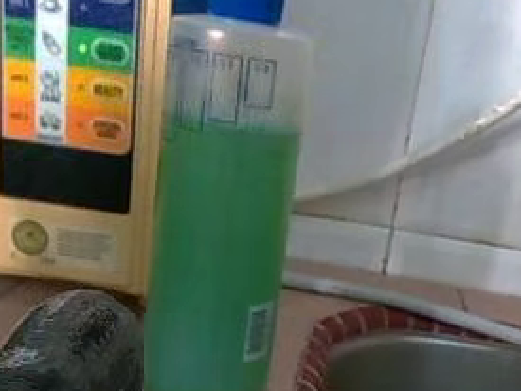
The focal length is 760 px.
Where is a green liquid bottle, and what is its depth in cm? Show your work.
Pixel: (239, 69)
Edge pixels: (159, 167), (295, 179)
Size in the image = sqrt((295 - 159)**2 + (179 - 167)**2) = 137 px
True size ~ 5.6 cm
Distance from the camera = focal length * true size / size in the image = 760 * 5.6 / 137 = 31.1 cm
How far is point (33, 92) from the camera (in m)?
0.380
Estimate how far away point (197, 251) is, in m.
0.316
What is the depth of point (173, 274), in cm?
32.3
